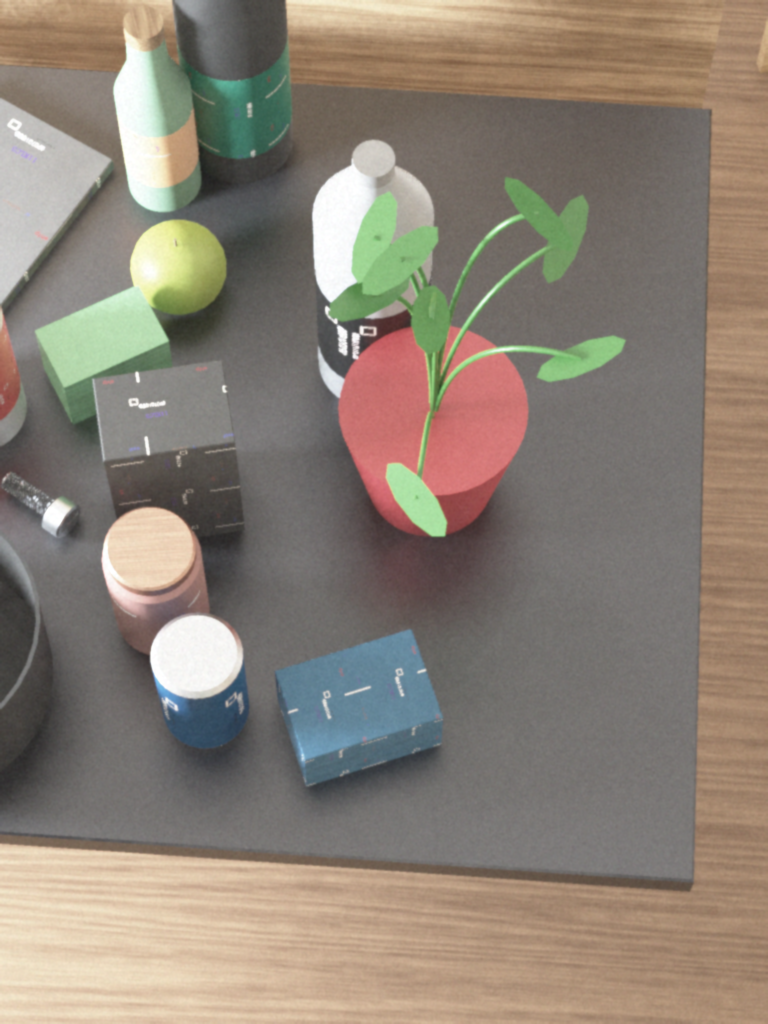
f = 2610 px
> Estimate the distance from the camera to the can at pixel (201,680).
About 1.87 metres.
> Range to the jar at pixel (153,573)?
About 1.89 metres.
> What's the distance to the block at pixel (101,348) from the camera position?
About 2.04 metres.
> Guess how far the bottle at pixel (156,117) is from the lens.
About 2.04 metres.
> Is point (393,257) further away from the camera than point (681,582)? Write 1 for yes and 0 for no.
0
